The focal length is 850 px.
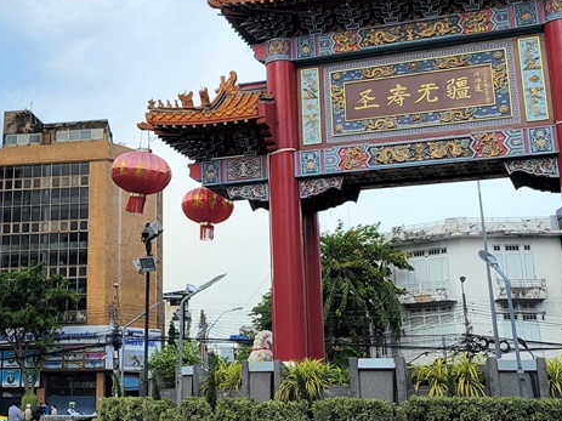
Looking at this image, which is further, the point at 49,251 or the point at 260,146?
the point at 49,251

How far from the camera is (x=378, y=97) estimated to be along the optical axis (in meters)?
18.8

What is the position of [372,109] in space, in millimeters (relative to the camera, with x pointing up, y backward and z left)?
(2209, -18799, -1961)

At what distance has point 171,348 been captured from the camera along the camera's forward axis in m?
36.7

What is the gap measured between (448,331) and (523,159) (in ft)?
152

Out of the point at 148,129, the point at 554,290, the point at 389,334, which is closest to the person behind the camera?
the point at 148,129

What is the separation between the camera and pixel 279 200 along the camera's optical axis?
1873 centimetres

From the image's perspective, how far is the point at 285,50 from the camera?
19.4 m

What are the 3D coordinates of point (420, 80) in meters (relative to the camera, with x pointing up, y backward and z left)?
(2.82, -18.71, -2.99)

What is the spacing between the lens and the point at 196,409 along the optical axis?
16105 mm

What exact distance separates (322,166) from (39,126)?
59.0 metres

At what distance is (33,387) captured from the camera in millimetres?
54659

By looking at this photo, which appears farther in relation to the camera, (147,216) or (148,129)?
(147,216)

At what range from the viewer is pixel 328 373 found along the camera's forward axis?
16265mm

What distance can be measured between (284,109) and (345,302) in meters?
28.0

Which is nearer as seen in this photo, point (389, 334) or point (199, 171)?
point (199, 171)

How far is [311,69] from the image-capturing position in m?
19.4

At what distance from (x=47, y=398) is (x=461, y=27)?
4811cm

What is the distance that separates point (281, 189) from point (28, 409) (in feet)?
80.6

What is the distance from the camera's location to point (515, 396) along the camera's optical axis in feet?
50.0

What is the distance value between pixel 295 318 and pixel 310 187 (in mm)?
2838

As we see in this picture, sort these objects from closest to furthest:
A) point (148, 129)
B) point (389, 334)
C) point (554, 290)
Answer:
point (148, 129)
point (389, 334)
point (554, 290)

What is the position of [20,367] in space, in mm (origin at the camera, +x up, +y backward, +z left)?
(-10256, -54705, 16999)
